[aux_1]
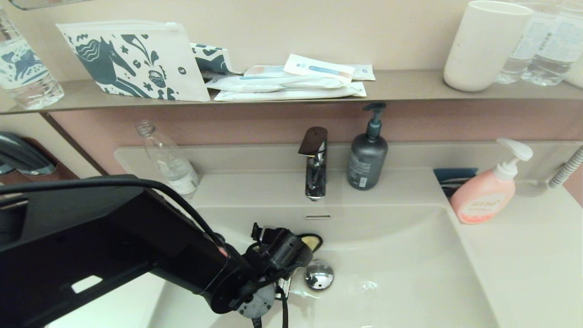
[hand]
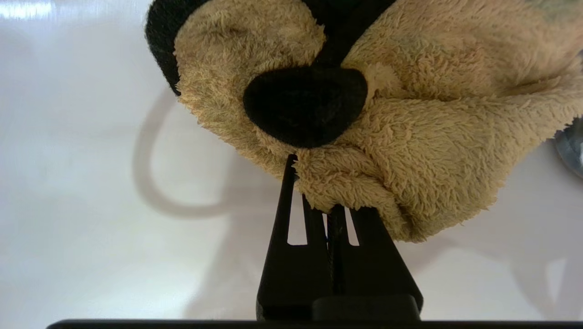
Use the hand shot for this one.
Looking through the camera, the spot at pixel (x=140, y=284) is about 0.19 m away.
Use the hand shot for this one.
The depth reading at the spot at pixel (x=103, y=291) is 0.19 m.
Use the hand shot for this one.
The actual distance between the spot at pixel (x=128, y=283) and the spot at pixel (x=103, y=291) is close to 0.02 m.
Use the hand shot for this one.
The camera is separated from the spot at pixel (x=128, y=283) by 0.19 m.
